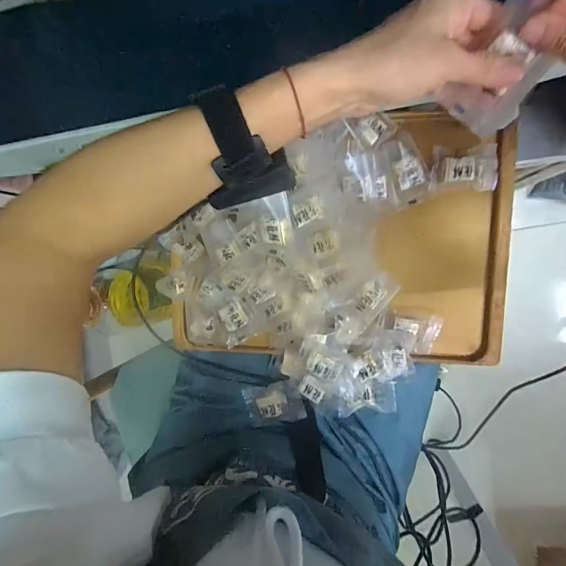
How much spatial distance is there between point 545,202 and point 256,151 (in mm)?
955

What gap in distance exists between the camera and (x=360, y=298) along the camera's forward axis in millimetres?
419

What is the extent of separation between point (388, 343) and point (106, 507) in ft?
1.14

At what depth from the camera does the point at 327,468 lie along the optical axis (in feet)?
1.42

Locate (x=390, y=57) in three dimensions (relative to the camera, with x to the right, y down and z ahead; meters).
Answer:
(0.063, -0.132, 0.202)

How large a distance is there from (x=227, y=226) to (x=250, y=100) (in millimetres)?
227

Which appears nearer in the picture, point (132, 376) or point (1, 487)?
point (1, 487)

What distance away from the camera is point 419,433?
454mm

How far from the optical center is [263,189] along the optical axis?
0.27 meters

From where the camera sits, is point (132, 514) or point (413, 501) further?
point (413, 501)

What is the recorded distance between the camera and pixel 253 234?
16.54 inches

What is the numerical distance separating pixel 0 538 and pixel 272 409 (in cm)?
33.8

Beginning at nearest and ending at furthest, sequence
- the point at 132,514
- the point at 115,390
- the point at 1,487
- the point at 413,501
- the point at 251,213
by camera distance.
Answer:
the point at 1,487 → the point at 132,514 → the point at 251,213 → the point at 115,390 → the point at 413,501

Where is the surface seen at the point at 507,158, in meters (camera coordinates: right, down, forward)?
(0.266, -0.148, 0.406)

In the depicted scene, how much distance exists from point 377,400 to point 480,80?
356 mm

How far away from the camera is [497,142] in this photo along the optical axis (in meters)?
0.41

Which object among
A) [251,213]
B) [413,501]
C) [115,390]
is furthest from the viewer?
[413,501]

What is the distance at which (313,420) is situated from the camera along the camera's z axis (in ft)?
1.43

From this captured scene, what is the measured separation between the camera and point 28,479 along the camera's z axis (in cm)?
12.9

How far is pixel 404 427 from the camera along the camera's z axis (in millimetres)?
441

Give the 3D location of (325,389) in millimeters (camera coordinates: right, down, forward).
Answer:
(53, 135, 434)

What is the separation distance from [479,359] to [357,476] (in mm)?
213

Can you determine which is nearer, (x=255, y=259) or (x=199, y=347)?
(x=255, y=259)
